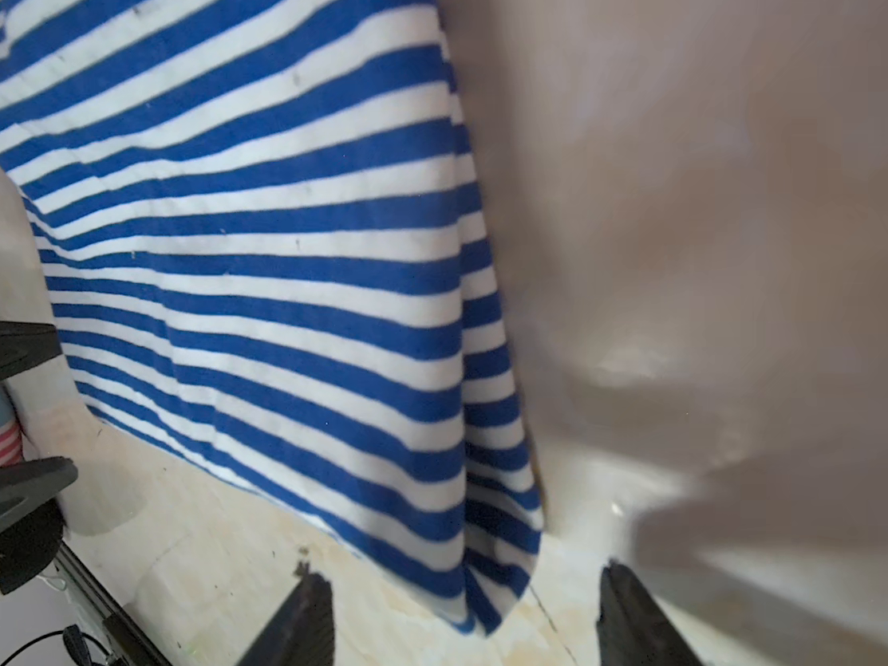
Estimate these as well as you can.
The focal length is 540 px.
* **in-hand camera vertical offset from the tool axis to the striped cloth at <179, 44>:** 8.4 centimeters up
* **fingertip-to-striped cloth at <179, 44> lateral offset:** 5.2 centimeters to the left
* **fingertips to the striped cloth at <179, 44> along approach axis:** 4.1 centimeters
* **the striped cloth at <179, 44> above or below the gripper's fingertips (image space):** above
